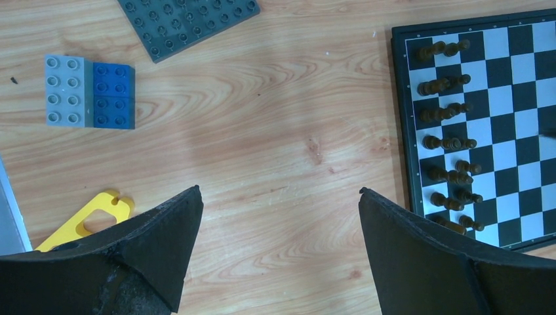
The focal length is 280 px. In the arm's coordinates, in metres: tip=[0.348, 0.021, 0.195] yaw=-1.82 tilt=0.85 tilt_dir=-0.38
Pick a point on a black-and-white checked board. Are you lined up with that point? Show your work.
Black-and-white checked board: at (508, 59)
Spot straight below the gripper: (257, 167)
Offset right in the image ≈ 0.314 m
Offset up in the image ≈ 0.139 m
Image right, in the arm's axes = (cos(yaw), sin(yaw)) = (cos(-1.82), sin(-1.82)) = (-0.247, -0.969)
Image up, in the arm's axes = (-sin(yaw), cos(yaw)) = (0.969, -0.247)
Move = offset right · image right + offset up · image up = 0.314 · (-0.247, -0.969) + 0.139 · (0.969, -0.247) = (0.057, -0.339) m
Target = tip + move = (0.348, 0.021) + (0.057, -0.339) = (0.405, -0.318) m
Length of the move = √(0.057² + (-0.339)²) = 0.344 m
Lined up (within 0.02 m)? 0.344 ≥ 0.02, so no
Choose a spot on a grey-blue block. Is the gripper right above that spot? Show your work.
Grey-blue block: at (68, 69)
Spot straight below the gripper: (257, 167)
Offset right in the image ≈ -0.175 m
Offset up in the image ≈ 0.093 m
Image right, in the arm's axes = (cos(yaw), sin(yaw)) = (cos(-1.82), sin(-1.82)) = (-0.247, -0.969)
Image up, in the arm's axes = (-sin(yaw), cos(yaw)) = (0.969, -0.247)
Move = offset right · image right + offset up · image up = -0.175 · (-0.247, -0.969) + 0.093 · (0.969, -0.247) = (0.133, 0.147) m
Target = tip + move = (0.348, 0.021) + (0.133, 0.147) = (0.481, 0.168) m
Length of the move = √(0.133² + 0.147²) = 0.198 m
Lined up (within 0.02 m)? 0.198 ≥ 0.02, so no
